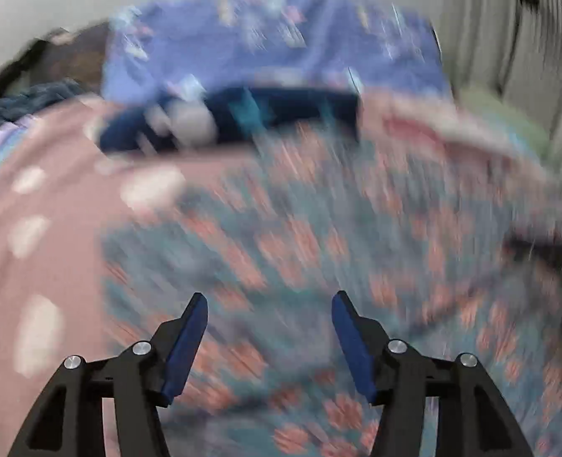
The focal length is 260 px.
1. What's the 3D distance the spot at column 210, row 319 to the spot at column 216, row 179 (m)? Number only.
0.152
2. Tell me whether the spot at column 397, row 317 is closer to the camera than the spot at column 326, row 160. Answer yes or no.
Yes.
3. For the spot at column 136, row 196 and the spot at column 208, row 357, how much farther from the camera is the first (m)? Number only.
0.111
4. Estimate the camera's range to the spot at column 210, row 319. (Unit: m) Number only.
0.151
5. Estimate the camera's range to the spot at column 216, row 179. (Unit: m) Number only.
0.257
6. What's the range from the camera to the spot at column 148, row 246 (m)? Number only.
0.184
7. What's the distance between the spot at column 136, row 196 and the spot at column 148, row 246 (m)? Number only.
0.090
